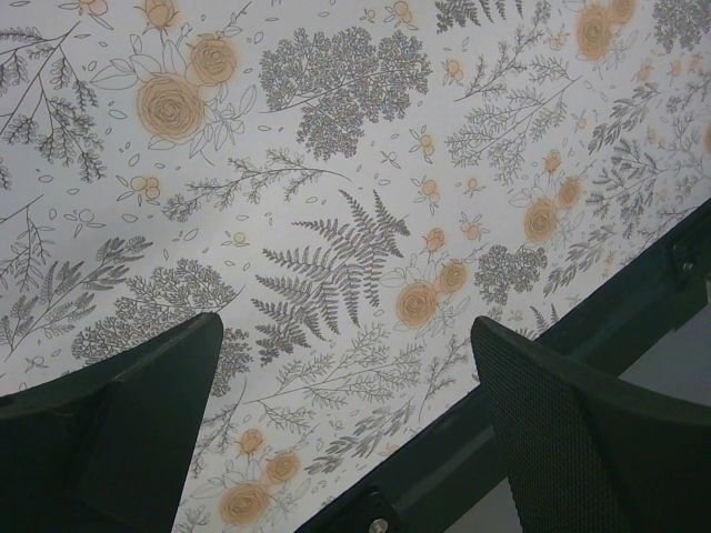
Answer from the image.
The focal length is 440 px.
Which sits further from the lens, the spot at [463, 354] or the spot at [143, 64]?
The spot at [463, 354] is further away.
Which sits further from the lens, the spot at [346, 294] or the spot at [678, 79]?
The spot at [678, 79] is further away.
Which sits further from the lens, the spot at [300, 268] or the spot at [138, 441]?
The spot at [300, 268] is further away.
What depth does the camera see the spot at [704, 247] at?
The depth is 19.7 inches.
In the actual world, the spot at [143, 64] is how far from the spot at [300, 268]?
Approximately 6.5 inches.
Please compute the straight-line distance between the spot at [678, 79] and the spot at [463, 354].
I get 14.0 inches.
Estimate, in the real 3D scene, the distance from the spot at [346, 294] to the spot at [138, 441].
The distance is about 10.1 inches.
